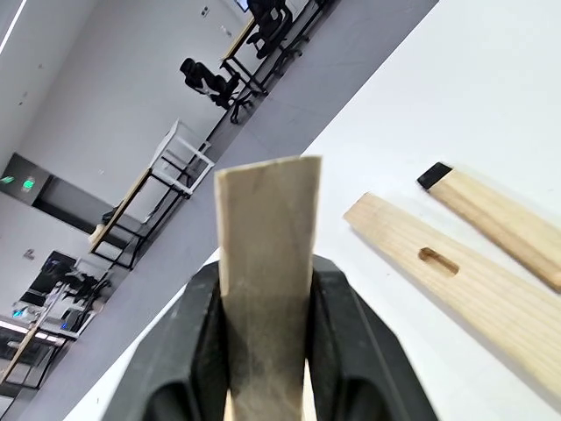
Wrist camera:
What depth does the camera see pixel (361, 123) at (cm)? Tell me briefly.
Answer: About 38.4 cm.
Camera-wise, pixel (518, 301) or pixel (223, 238), which is closer? Answer in a sentence.
Answer: Pixel (223, 238) is closer.
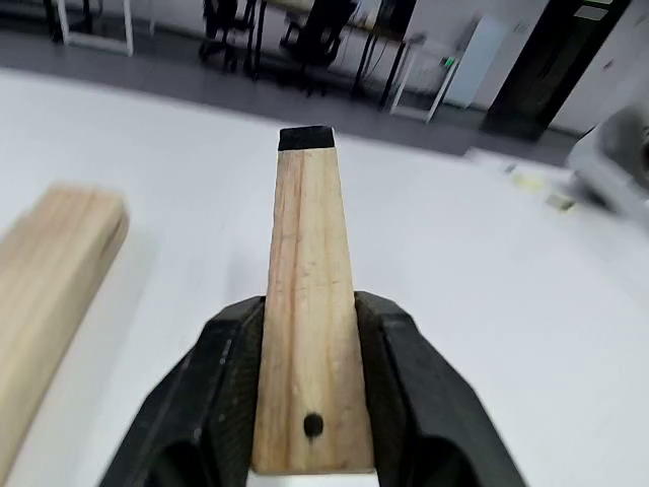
What depth does the camera see pixel (333, 338) at (cm)? Tell me briefly.
Answer: About 8.3 cm.
